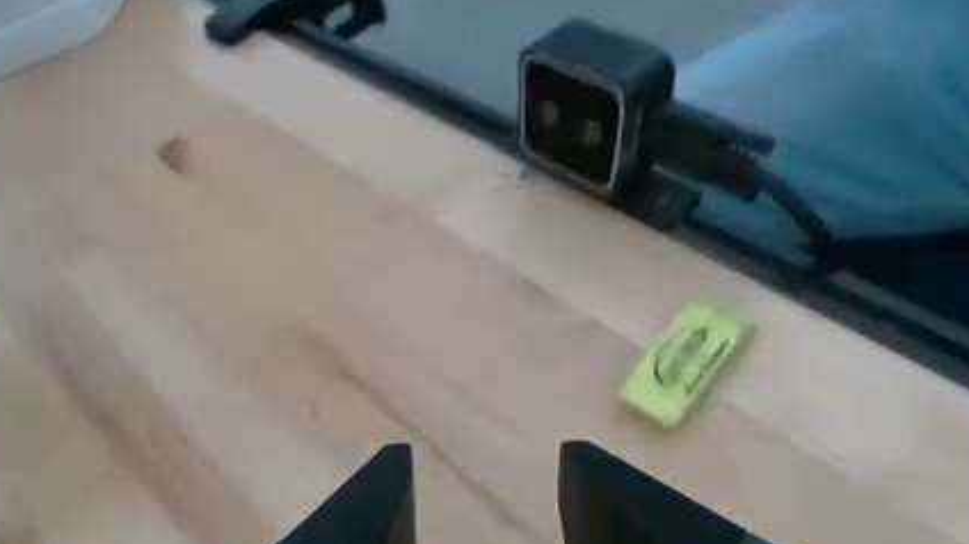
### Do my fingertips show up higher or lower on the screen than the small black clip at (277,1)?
The fingertips are lower in the image.

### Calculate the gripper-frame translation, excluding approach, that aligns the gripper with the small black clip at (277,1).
That's 8 cm left and 9 cm up.

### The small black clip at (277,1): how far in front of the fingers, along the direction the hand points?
I'd say 33 cm.

